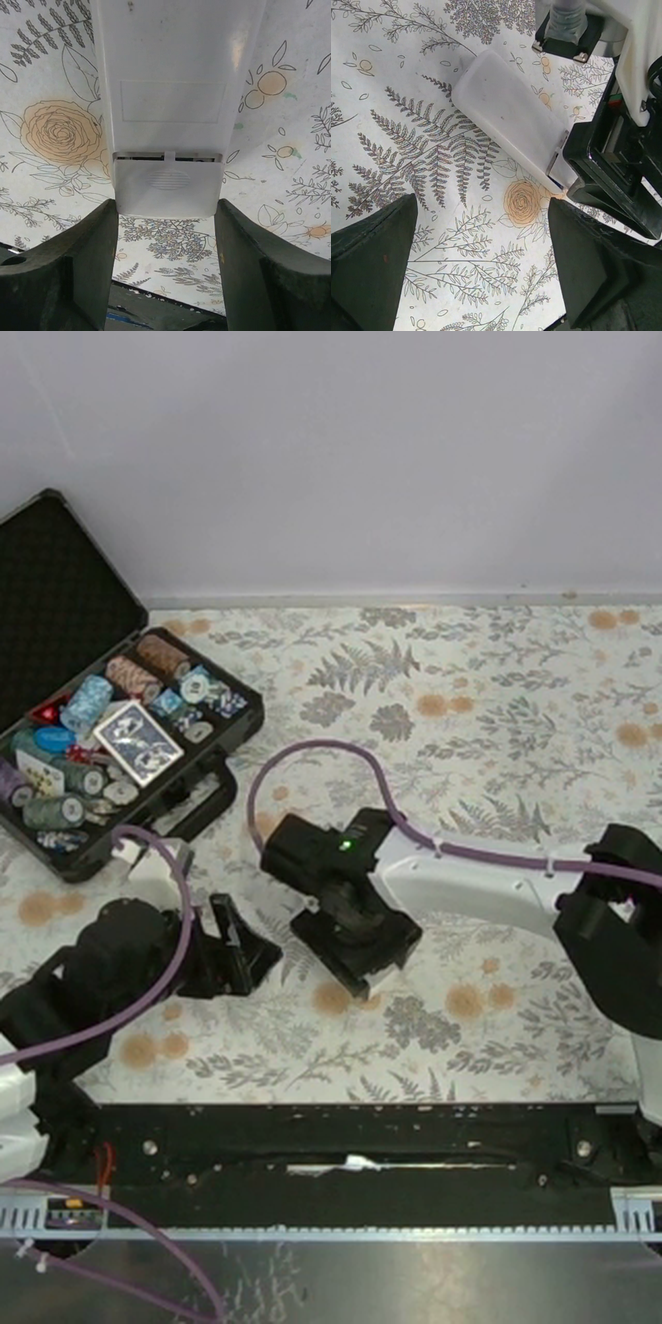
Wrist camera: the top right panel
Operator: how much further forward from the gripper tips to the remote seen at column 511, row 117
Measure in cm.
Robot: It's 9.8 centimetres.
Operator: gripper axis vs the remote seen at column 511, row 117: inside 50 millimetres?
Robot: yes
